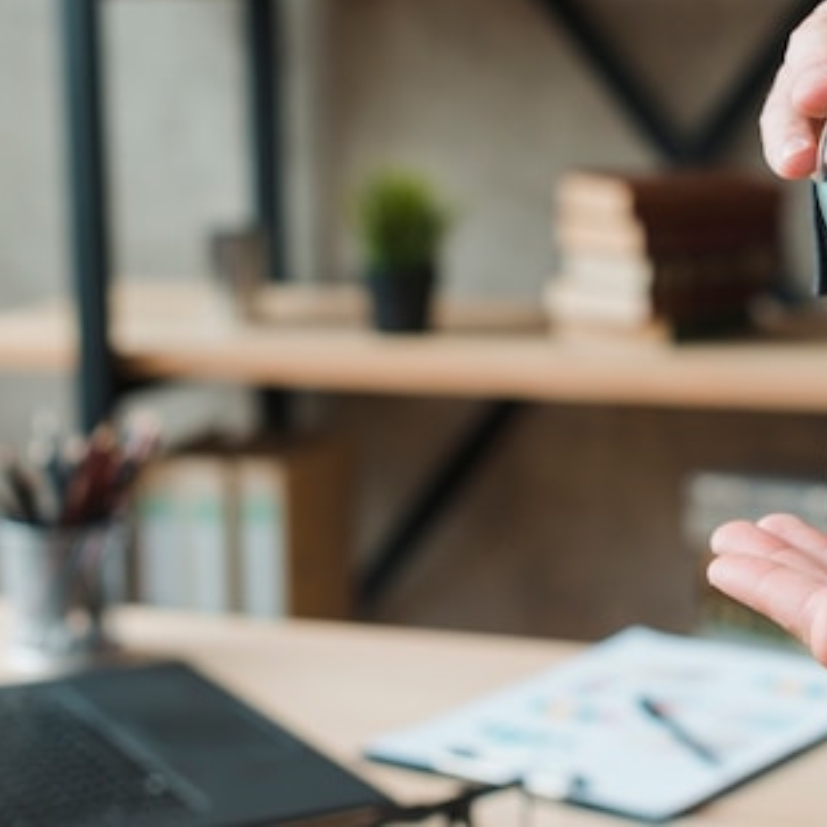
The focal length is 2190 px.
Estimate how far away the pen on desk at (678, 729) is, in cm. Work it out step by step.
Edge pixels: (637, 695), (715, 764)
True size ≈ 7.1 cm
Size in pixels = √((715 - 637)² + (764 - 695)²) = 104 px
Depth = focal length × true size / size in pixels = 2190 × 7.1 / 104 = 149.5 cm
